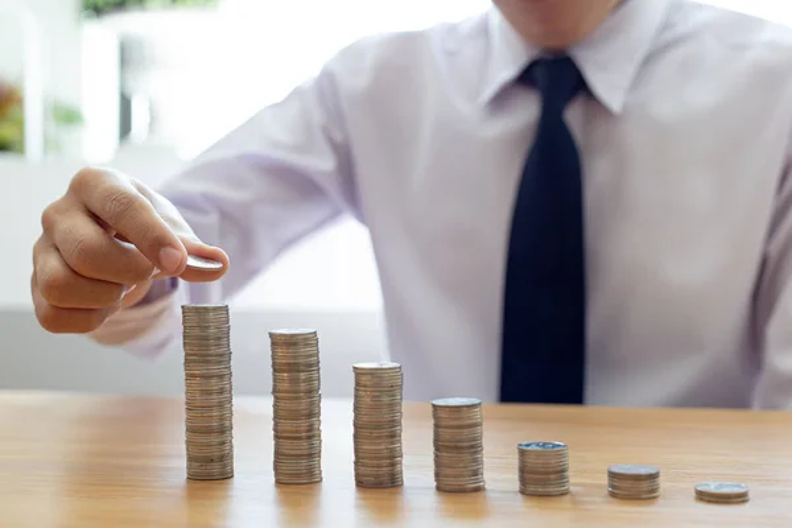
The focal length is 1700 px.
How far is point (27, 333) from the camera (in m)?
1.847
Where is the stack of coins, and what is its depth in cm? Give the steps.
Location: (207, 392)
Endpoints: (205, 305), (211, 479)
Size in pixels = √((211 − 205)² + (479 − 305)²) = 174 px
Actual size ≈ 9.6 cm
Distance = focal length × actual size / size in pixels = 1700 × 9.6 / 174 = 93.8 cm
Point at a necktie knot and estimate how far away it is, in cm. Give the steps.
Location: (555, 79)
Endpoints: (524, 70), (582, 87)
Size in pixels = √((582 − 524)² + (87 − 70)²) = 60 px
Actual size ≈ 4.8 cm
Distance = focal length × actual size / size in pixels = 1700 × 4.8 / 60 = 136.0 cm
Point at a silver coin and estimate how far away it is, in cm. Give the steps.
Location: (457, 401)
Endpoints: (432, 403), (481, 401)
Size in pixels = √((481 − 432)² + (403 − 401)²) = 49 px
Actual size ≈ 2.6 cm
Distance = focal length × actual size / size in pixels = 1700 × 2.6 / 49 = 90.2 cm
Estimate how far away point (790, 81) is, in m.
1.352
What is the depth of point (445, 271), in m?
1.396
